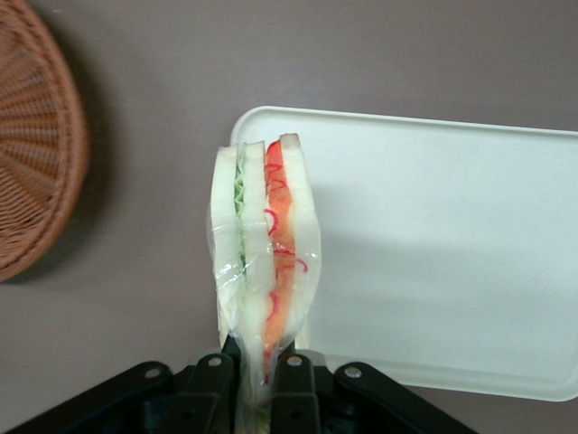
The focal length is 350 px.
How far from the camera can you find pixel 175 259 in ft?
1.201

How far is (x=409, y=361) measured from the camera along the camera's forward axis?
36.4 centimetres

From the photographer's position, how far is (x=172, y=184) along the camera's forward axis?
0.353 m

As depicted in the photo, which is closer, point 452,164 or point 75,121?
point 75,121

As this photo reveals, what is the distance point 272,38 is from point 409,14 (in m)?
0.126

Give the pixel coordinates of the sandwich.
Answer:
(265, 250)

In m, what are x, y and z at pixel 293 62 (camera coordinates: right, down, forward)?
(0.002, -0.149, 0.328)

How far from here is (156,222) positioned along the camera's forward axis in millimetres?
361

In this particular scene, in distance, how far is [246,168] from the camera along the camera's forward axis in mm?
169

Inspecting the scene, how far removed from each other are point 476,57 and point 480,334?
26.8cm

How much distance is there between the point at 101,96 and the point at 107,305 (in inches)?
8.57

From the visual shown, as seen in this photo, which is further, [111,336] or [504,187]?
[111,336]

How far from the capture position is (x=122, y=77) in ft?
1.112

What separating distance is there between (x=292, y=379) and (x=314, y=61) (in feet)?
0.974

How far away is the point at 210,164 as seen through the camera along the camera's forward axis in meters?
0.348

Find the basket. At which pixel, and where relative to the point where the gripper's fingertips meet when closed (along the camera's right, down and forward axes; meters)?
(36, 154), offset (-0.237, -0.118, 0.177)

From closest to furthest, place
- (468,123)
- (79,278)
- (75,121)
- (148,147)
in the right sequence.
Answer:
(75,121) < (468,123) < (148,147) < (79,278)

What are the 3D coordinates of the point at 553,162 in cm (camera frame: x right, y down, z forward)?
(24.4, -5.5, 32.5)

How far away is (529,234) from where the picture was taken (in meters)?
0.337

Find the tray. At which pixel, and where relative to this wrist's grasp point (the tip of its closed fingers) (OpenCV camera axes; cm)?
[433, 234], offset (15.1, -4.0, 17.9)
